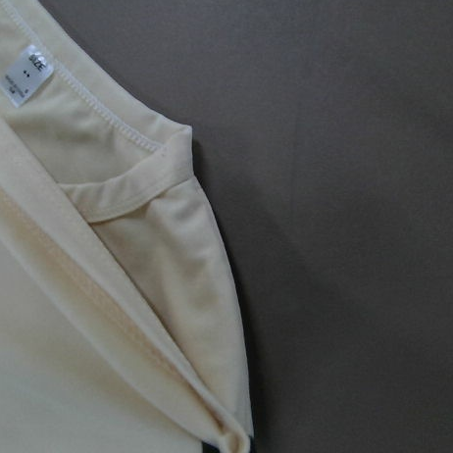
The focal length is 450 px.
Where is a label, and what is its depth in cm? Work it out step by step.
Location: (31, 70)
Edge pixels: (6, 95), (43, 56)
Apparent span = √((43 - 6)² + (95 - 56)²) = 54 px
True span ≈ 2.6 cm
Depth = focal length × true span / apparent span = 450 × 2.6 / 54 = 21.7 cm
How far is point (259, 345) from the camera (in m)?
0.18
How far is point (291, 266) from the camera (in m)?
0.18
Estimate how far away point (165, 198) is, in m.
0.19
